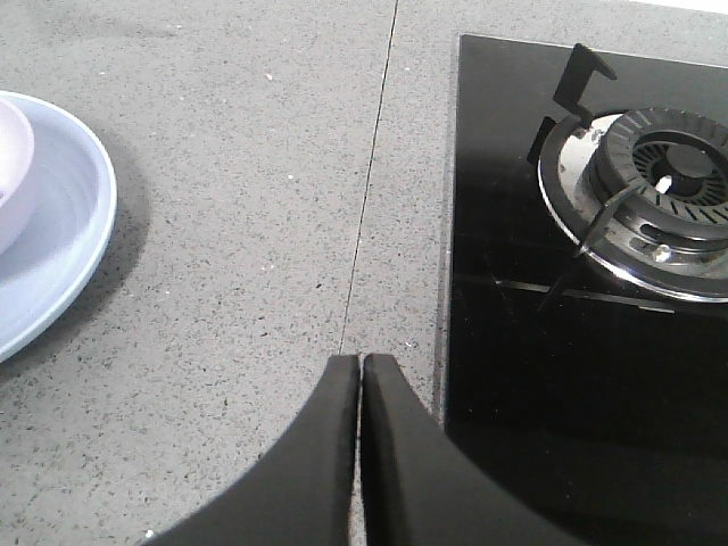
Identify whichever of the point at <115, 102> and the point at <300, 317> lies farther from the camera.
point at <115, 102>
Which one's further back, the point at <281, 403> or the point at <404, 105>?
point at <404, 105>
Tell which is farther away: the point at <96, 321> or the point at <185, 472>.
point at <96, 321>
